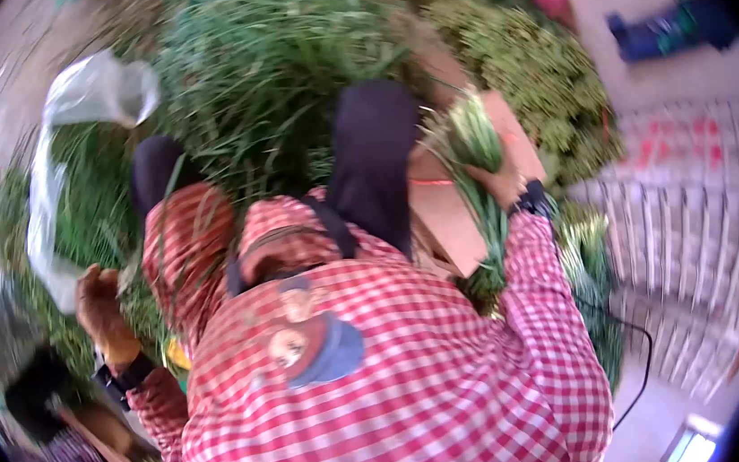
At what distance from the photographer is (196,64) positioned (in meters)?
0.39

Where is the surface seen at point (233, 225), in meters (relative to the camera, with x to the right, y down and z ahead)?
(-0.213, -0.008, 0.398)

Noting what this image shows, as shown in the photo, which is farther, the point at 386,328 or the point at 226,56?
the point at 226,56

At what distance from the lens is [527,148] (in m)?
0.60

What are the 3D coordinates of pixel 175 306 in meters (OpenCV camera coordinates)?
(-0.303, 0.122, 0.346)

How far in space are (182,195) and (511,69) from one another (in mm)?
945

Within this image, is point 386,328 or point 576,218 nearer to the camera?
point 386,328

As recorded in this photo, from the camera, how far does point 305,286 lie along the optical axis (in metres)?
0.24

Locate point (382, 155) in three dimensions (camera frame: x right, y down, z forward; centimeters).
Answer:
(1.7, -9.4, 33.8)

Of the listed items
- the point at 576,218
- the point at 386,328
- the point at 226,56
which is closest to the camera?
the point at 386,328

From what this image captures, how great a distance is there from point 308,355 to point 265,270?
0.477ft

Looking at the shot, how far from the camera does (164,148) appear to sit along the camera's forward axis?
29.3cm

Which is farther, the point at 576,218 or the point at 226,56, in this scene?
the point at 576,218

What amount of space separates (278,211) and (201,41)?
0.40 m

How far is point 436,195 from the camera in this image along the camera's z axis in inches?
21.78

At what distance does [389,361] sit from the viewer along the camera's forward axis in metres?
0.17

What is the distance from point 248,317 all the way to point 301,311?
1.89 inches

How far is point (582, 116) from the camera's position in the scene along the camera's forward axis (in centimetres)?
71.6

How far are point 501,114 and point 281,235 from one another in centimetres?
55.9

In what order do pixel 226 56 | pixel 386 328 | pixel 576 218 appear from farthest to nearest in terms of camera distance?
pixel 576 218, pixel 226 56, pixel 386 328

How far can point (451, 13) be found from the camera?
2.176ft

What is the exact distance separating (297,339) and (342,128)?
10.35 inches

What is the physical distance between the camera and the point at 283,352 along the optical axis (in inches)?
7.32
